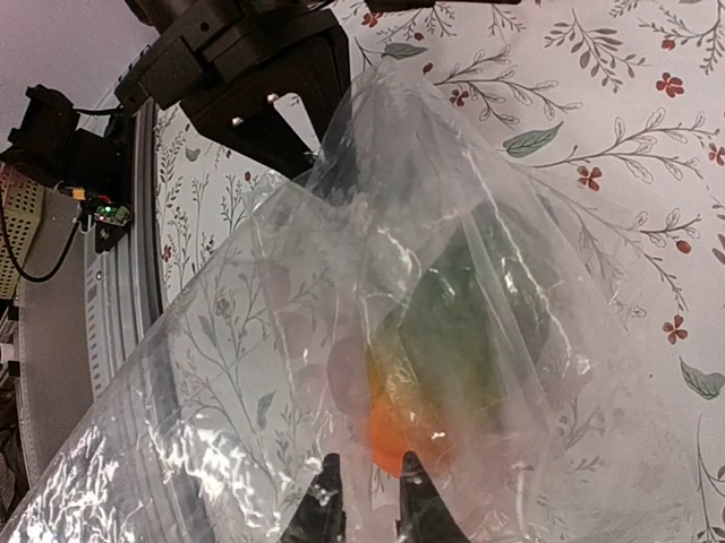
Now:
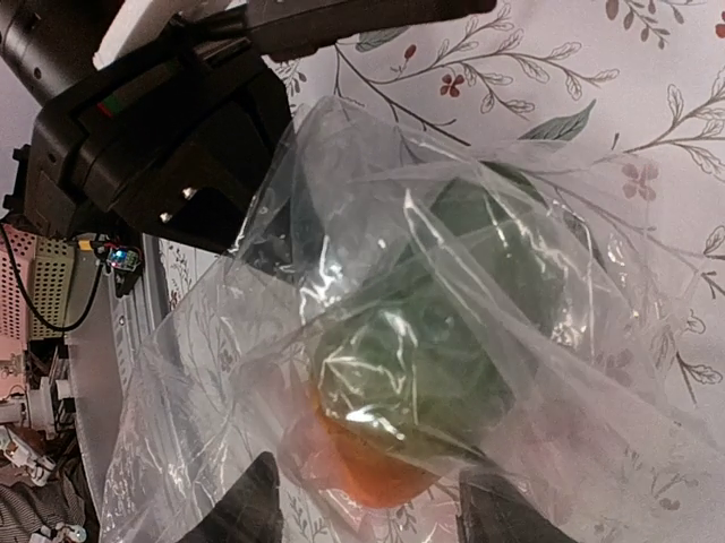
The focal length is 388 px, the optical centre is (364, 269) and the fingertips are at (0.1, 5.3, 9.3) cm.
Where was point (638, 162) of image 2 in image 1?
[589, 165]
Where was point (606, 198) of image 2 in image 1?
[565, 186]
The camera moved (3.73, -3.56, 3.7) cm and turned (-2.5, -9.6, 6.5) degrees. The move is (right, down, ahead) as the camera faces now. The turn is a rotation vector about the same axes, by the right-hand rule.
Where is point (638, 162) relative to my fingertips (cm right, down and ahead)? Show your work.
In image 1: (589, 165)
Lens distortion: too large to triangulate
Depth: about 10.4 cm
Right of the camera: about 9.2 cm
Down from the camera: about -3.6 cm
Offset = (right, down, depth) - fingertips = (9.2, -3.6, 10.4) - (0.1, 5.3, 9.3) = (9.1, -8.9, 1.1) cm
Would closing now pinch that exact spot? no
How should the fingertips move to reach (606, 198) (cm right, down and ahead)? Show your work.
In image 1: (565, 186)
Lens distortion: too large to triangulate
Depth: about 11.1 cm
Right of the camera: about 8.1 cm
Down from the camera: about -2.4 cm
Offset = (right, down, depth) - fingertips = (8.1, -2.4, 11.1) - (0.1, 5.3, 9.3) = (8.0, -7.7, 1.8) cm
Would closing now pinch that exact spot? no
